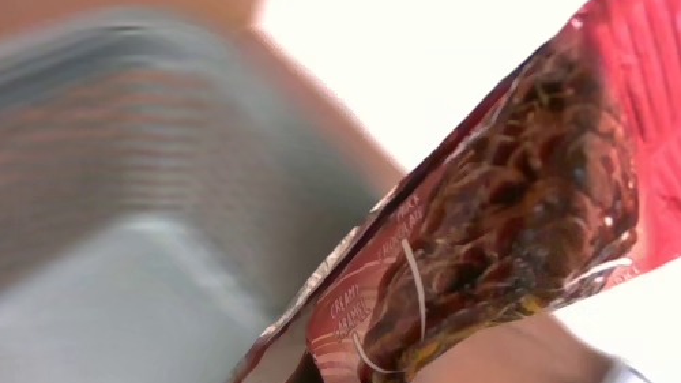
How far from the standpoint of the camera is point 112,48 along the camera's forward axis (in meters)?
0.304

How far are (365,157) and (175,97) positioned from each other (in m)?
0.407

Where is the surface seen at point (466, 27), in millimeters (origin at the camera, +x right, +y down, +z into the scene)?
(152, -197, 542)

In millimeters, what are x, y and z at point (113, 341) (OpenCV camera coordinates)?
(-223, 147, 425)

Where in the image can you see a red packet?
(516, 201)

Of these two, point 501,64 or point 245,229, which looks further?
point 501,64

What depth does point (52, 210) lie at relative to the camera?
38.5 centimetres

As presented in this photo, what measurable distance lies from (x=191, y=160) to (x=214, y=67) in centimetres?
10.0

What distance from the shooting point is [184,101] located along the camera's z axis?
1.116 feet

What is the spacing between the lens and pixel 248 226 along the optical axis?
1.316ft

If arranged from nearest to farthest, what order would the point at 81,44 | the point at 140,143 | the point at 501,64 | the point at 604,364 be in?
the point at 81,44 < the point at 140,143 < the point at 501,64 < the point at 604,364

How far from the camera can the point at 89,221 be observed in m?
0.446

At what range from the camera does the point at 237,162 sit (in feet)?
1.161

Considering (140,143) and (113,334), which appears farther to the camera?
(113,334)

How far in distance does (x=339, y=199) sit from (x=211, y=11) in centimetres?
43.6

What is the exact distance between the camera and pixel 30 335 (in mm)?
401

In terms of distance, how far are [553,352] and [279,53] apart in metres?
0.642

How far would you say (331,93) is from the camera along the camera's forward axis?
0.714m
